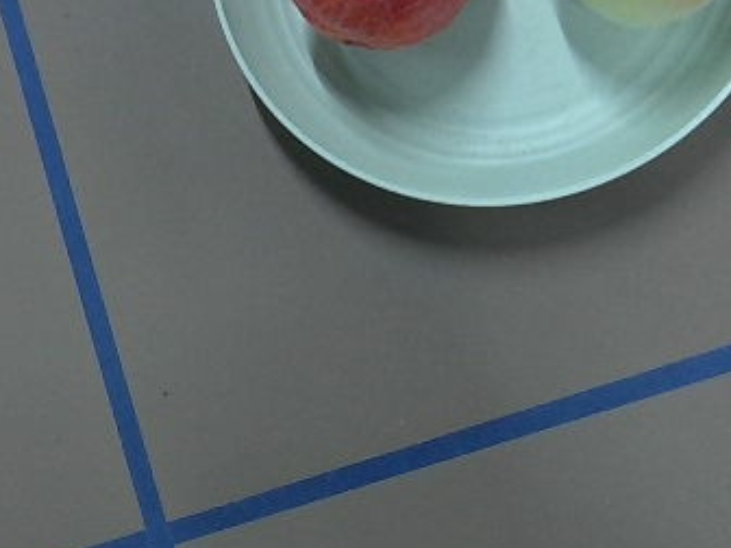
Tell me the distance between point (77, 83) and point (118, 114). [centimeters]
2.4 centimetres
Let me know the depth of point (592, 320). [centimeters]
40.0 centimetres
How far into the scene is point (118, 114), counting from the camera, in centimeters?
44.0 centimetres
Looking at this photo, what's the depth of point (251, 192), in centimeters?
42.7 centimetres
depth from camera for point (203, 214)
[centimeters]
43.0 centimetres
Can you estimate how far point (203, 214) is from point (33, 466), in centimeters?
13.4 centimetres
